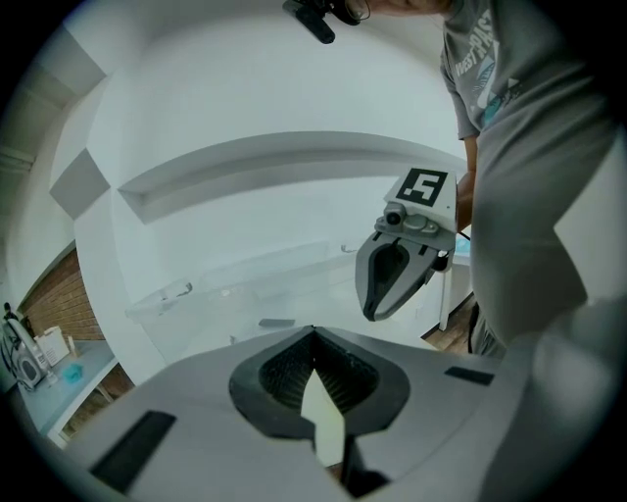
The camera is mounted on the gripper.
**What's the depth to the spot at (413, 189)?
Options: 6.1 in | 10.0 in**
6.1 in

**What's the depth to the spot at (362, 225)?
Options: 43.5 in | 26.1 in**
26.1 in

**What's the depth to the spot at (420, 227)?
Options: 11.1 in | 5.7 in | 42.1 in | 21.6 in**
5.7 in

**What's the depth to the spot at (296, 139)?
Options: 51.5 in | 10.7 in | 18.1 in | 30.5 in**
18.1 in

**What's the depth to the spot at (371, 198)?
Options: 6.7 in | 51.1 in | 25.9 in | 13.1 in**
25.9 in

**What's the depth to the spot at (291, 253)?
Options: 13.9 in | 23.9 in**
23.9 in

